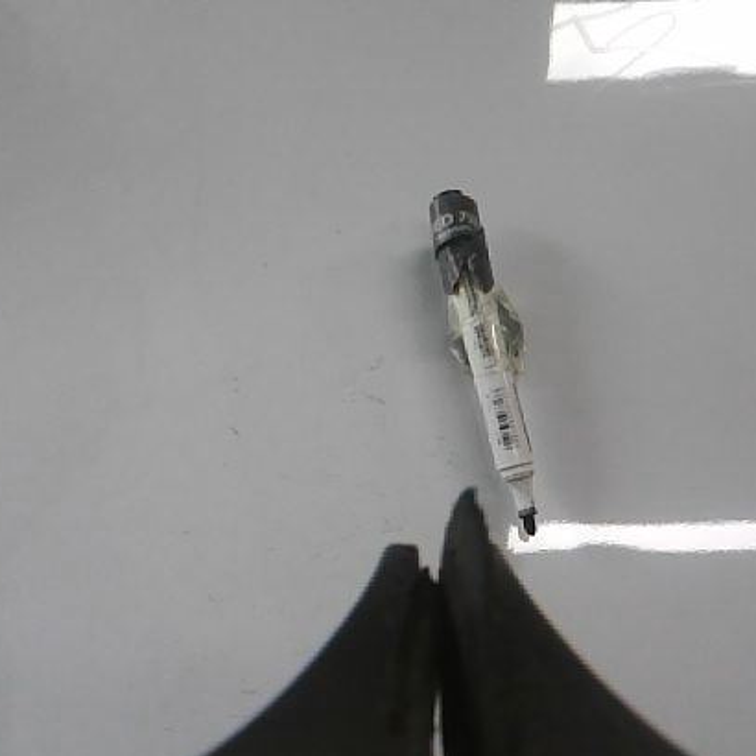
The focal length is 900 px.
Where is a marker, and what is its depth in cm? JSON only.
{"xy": [484, 318], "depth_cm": 34.6}
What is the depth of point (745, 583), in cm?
34.9
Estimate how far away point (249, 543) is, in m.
0.35
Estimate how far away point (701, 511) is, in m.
0.35
